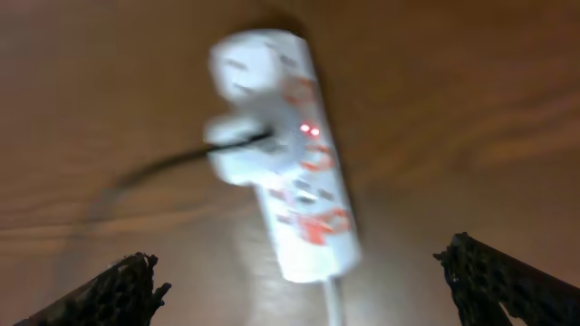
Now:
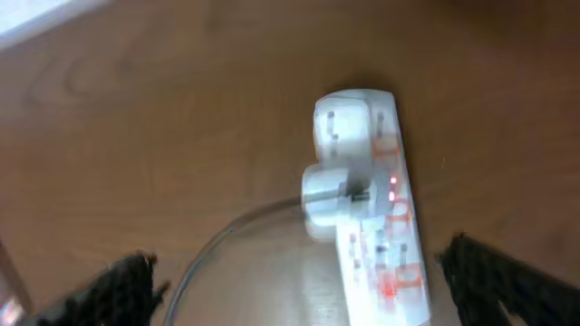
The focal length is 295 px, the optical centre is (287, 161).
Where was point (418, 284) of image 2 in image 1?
[347, 230]
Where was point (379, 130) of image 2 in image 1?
[287, 72]
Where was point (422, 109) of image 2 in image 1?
[333, 46]
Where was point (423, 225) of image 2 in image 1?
[346, 169]
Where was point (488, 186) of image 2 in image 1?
[403, 121]
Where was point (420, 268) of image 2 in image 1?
[348, 213]
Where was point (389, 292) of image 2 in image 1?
[318, 241]
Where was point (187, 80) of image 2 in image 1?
[62, 36]
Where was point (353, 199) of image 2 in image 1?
[266, 149]
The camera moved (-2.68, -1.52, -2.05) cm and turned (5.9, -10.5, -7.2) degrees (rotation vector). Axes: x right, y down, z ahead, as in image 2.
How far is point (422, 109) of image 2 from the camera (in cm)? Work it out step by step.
In image 1: (333, 46)
Lens distortion: small
Corrected for the turn = (333, 46) rotated by (-5.9, 10.5, 7.2) degrees = (401, 85)
Disparity in y = 85 - 109 = -24 px
Pixels from centre = 85 - 161 = -76 px
Depth = (focal length * move down - pixels from centre * move ahead) / disparity = (295 * (-1.52) - (-76) * (-2.05)) / (-24) = (-448.4 - 155.8) / (-24) = -604.2 / (-24) = 25.2 cm
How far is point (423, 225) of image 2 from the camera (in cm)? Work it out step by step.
In image 1: (346, 169)
Lens distortion: small
Corrected for the turn = (346, 169) rotated by (-5.9, 10.5, 7.2) degrees = (402, 212)
Disparity in x = 402 - 423 = -21 px
Pixels from centre = 402 - 287 = 115 px
Depth = (focal length * move right - pixels from centre * move ahead) / disparity = (295 * (-2.68) - 115 * (-2.05)) / (-21) = (-790.6 - (-235.75)) / (-21) = -554.85 / (-21) = 26.4 cm
